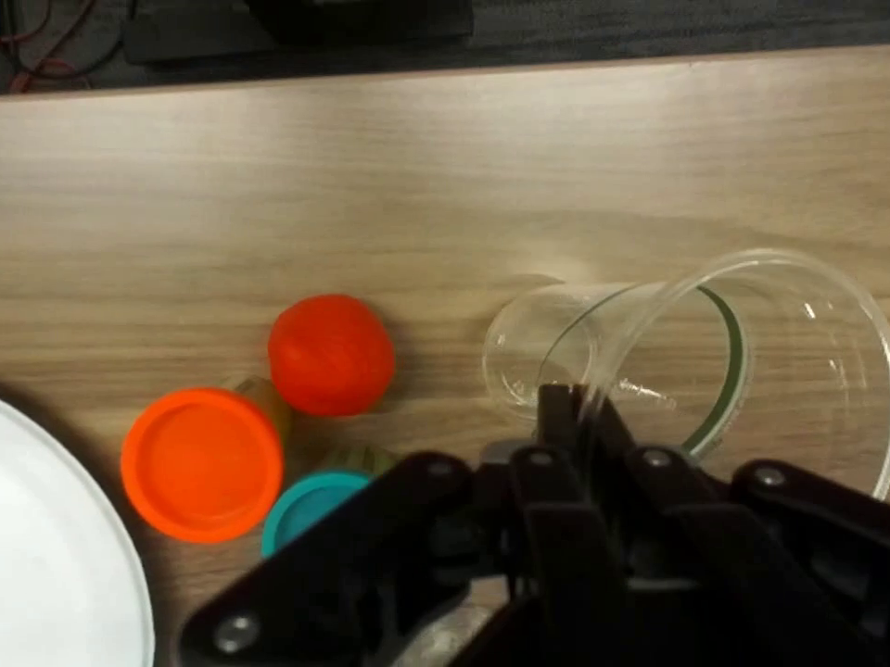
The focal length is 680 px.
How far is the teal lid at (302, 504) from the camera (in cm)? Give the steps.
Real size: about 3.6 cm
Opposite edges: (263, 534), (348, 471)
Apparent size = sqrt((348 - 263)^2 + (534 - 471)^2) = 106 px
Depth = focal length * real size / apparent size = 680 * 3.6 / 106 = 23.1 cm
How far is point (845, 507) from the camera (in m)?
0.11
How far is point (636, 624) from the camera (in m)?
0.08
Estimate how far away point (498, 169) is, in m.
0.26
